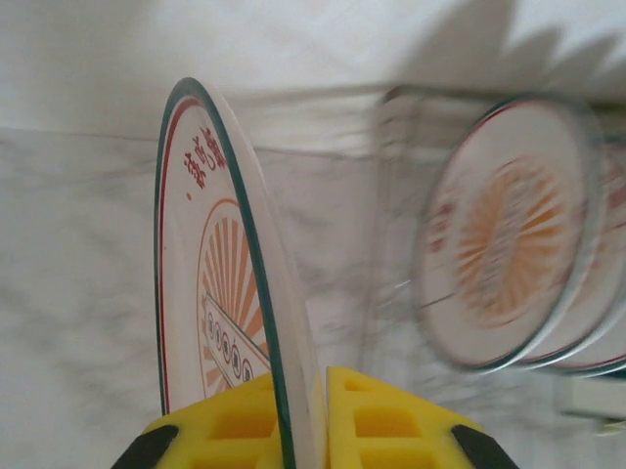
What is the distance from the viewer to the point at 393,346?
361 mm

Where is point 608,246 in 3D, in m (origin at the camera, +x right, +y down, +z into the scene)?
(0.181, 0.005, 0.232)

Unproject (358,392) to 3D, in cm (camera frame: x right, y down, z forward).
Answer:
(0.9, 3.1, 7.6)

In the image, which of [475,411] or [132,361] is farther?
[132,361]

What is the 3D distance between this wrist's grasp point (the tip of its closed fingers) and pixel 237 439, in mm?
36

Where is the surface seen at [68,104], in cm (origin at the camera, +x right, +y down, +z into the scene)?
(-27.7, -15.2, 43.3)

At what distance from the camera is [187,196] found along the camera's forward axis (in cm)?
17.9

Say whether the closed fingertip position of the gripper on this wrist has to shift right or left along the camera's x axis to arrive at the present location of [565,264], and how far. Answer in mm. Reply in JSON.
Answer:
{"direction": "right", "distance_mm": 139}

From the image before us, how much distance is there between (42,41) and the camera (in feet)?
1.15

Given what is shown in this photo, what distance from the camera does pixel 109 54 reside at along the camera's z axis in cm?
35.3

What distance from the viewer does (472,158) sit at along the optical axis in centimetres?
32.9

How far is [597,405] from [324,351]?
21.6 cm

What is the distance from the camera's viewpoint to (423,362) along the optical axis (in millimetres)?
353

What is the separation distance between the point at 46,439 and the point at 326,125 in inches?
15.71

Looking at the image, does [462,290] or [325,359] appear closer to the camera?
[462,290]

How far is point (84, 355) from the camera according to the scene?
0.37m

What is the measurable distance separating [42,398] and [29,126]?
0.34 meters

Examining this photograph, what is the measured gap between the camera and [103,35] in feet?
1.09

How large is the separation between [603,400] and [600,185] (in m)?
0.18

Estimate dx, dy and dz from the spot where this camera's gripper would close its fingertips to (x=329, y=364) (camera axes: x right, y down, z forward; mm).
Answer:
(15, 82, 264)

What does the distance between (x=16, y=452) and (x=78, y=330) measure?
112 millimetres

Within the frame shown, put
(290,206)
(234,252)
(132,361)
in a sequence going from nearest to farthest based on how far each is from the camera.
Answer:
(234,252) → (132,361) → (290,206)

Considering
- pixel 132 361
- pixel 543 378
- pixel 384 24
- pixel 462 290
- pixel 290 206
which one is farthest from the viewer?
pixel 290 206

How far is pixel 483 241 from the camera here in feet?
0.99

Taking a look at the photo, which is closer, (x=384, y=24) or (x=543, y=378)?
(x=384, y=24)

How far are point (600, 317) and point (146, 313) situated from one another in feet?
1.23

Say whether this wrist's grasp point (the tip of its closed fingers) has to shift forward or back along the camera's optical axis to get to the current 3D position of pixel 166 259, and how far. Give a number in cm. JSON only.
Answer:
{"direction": "forward", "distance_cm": 11.4}
